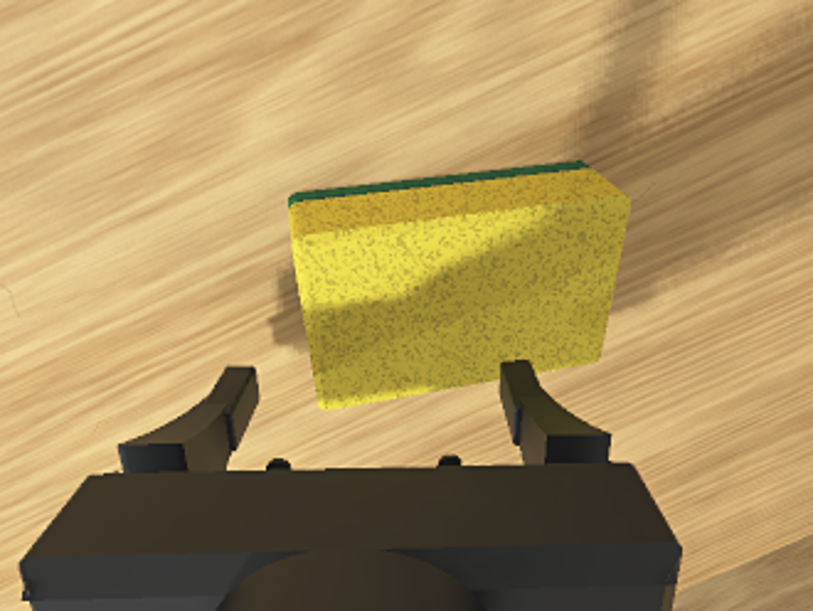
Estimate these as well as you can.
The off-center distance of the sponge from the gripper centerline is 2.2 cm to the right.
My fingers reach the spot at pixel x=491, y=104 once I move 3.4 cm to the right, 7.6 cm up and 2.9 cm forward.
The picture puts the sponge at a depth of 16.2 cm.
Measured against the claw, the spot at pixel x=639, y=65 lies right.
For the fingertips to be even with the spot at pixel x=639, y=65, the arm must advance 3.6 cm.
